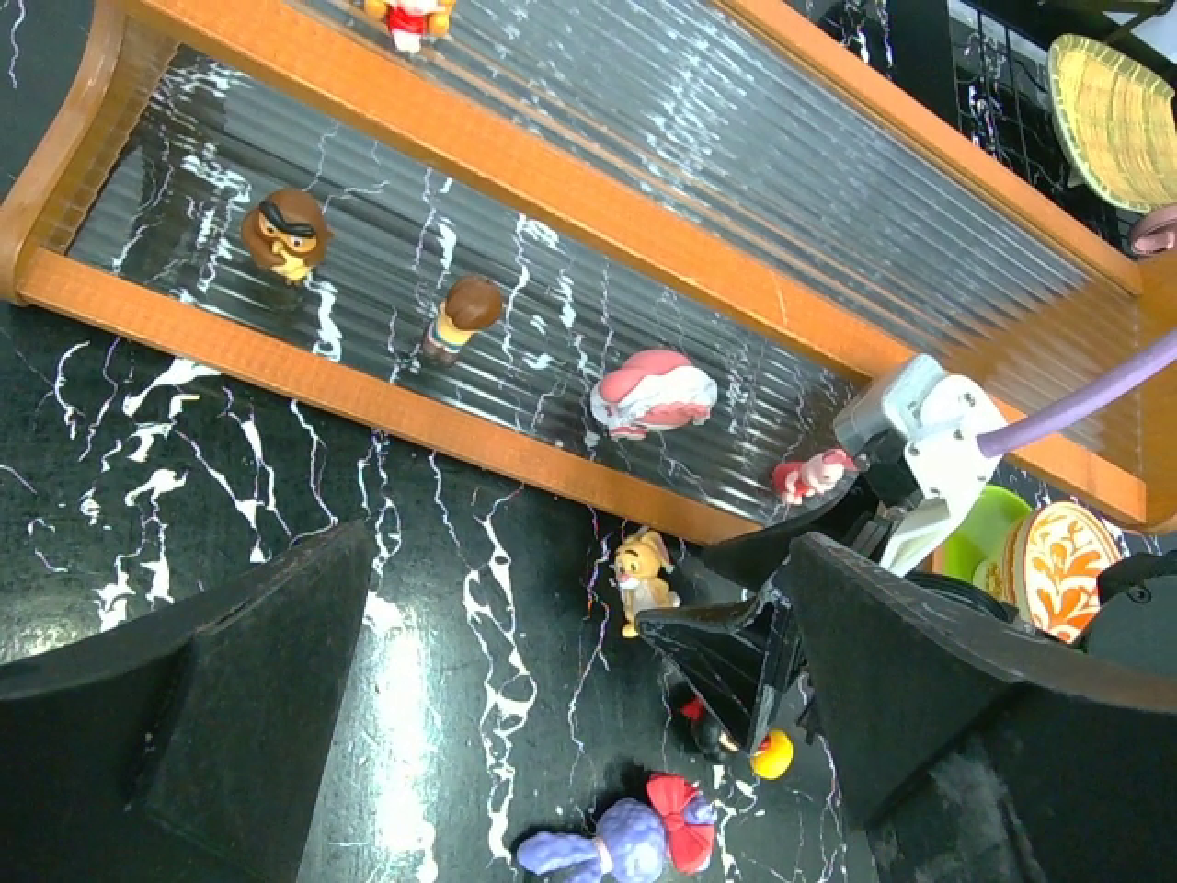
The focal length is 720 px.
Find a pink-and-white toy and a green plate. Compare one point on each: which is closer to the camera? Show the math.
Pink-and-white toy: at (655, 394), depth ~ 32.0 cm
Green plate: at (979, 541), depth ~ 49.1 cm
Depths: 32.0 < 49.1
Closer: pink-and-white toy
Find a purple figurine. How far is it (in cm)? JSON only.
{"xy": [639, 836], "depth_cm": 32.4}
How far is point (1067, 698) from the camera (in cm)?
6.4
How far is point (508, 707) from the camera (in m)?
0.337
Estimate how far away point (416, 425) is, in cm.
31.9
